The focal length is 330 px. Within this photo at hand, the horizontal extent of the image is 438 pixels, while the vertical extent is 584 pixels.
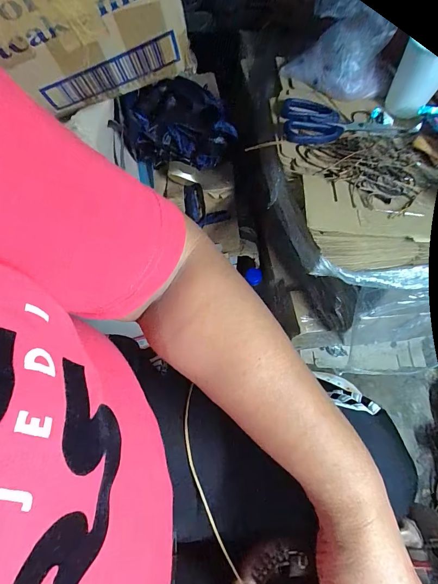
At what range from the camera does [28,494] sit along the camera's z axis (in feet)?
0.370

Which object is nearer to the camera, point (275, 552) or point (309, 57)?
point (275, 552)

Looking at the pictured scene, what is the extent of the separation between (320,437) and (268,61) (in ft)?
2.119

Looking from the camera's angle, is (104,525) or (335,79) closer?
(104,525)

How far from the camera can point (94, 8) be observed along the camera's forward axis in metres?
0.303

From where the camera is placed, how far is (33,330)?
13.8 cm

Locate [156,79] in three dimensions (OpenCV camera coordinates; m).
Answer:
(-0.078, -0.265, 0.406)

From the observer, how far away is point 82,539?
5.33 inches

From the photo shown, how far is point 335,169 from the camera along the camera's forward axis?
1.305 ft

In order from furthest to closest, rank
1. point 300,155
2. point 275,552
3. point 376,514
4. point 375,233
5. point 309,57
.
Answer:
1. point 309,57
2. point 300,155
3. point 375,233
4. point 275,552
5. point 376,514

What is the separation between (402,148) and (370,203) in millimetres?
110

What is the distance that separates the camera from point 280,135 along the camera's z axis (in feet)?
1.371

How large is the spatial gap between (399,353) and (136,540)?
75.4 cm

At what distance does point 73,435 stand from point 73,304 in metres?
0.084

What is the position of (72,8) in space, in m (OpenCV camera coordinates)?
(-0.132, -0.254, 0.293)

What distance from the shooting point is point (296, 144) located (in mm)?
415

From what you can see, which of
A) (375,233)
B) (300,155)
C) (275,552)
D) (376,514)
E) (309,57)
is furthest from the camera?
(309,57)

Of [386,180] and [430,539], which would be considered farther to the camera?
[430,539]

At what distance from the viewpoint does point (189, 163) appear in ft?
1.716

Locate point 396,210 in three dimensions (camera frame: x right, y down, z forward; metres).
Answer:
(0.205, -0.094, 0.377)

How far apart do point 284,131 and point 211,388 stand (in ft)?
1.136

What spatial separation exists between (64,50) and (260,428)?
1.277ft

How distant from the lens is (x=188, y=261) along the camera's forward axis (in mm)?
215
